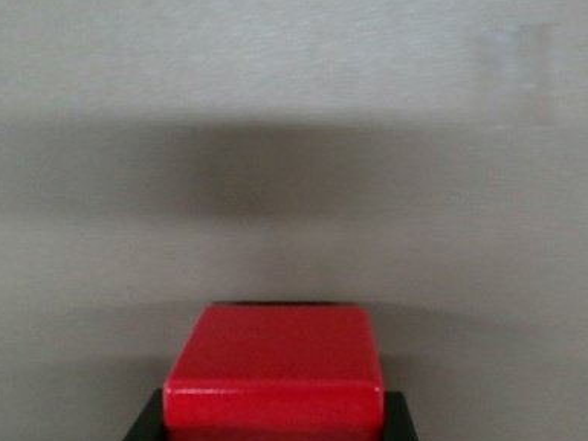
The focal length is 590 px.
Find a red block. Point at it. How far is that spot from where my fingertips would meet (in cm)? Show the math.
Where the fingertips would meet: at (277, 422), depth: about 16.4 cm
Red block: at (274, 391), depth: about 13.3 cm
Forward = object depth - fingertip depth = 13.3 - 16.4 = -3.1 cm
Right of the fingertips: about 0.1 cm
Down from the fingertips: about -1.9 cm
Distance = sqrt(forward^2 + right^2 + down^2) = sqrt((-3.1)^2 + 0.1^2 + (-1.9)^2) = 3.6 cm
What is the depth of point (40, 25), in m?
0.16
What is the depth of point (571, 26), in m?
0.17
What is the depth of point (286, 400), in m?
0.13
